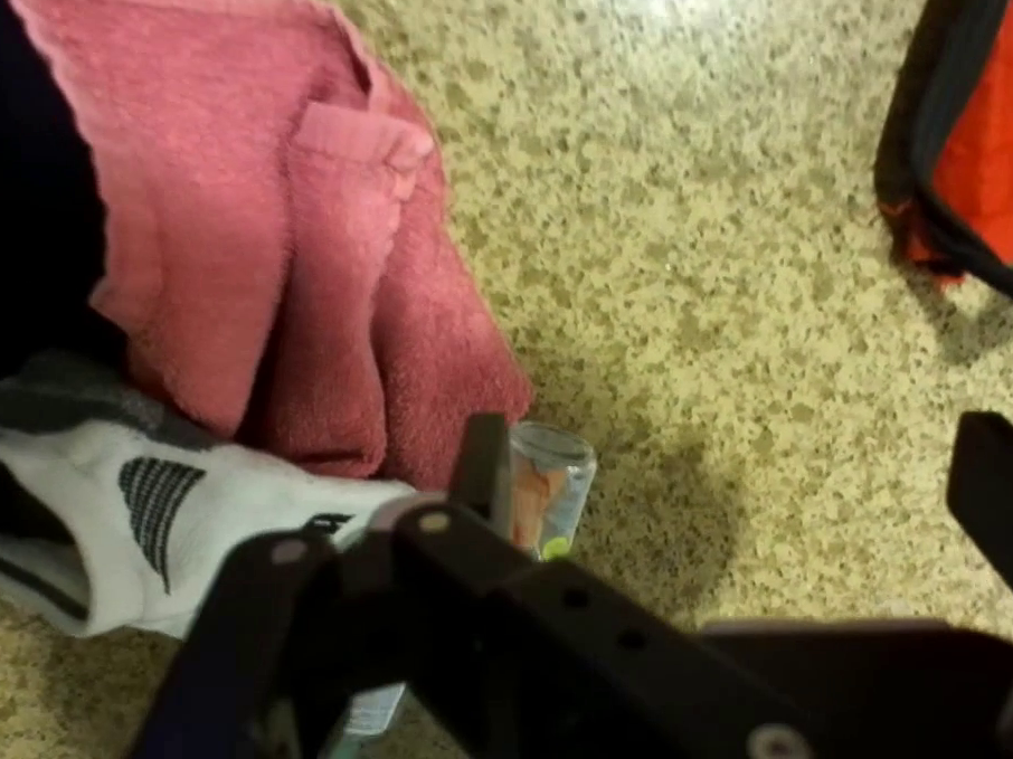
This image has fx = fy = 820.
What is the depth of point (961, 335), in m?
0.309
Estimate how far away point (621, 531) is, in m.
0.322
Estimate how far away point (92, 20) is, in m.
0.205
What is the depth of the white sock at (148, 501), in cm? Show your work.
True span ≈ 5.7 cm
Edges: (98, 632), (180, 419)
Span in pixels = √((180 - 98)² + (632 - 419)²) = 228 px
Distance = focal length · true span / span in pixels = 820 · 5.7 / 228 = 20.5 cm
